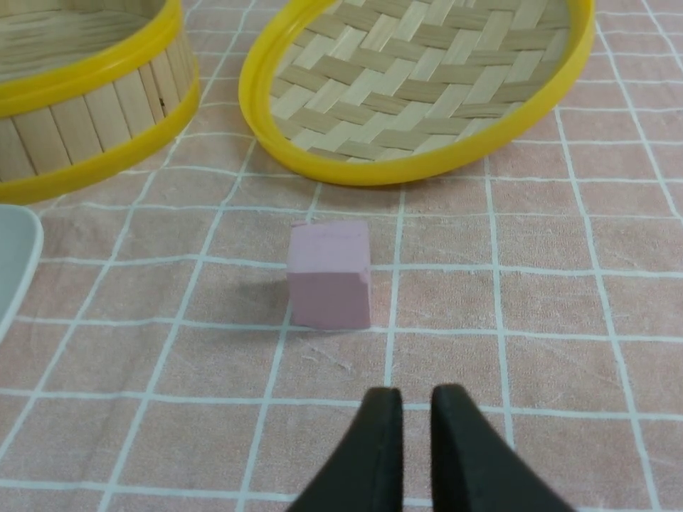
Input: How much distance separates the camera from the pink cube at pixel 330,274?
Output: 26.7 cm.
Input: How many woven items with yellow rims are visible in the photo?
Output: Two
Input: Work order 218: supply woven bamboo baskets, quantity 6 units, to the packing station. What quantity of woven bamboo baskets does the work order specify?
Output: 6 units
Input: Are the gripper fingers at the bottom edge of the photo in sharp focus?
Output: No, the gripper fingers appear blurred.
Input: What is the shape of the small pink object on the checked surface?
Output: A cube
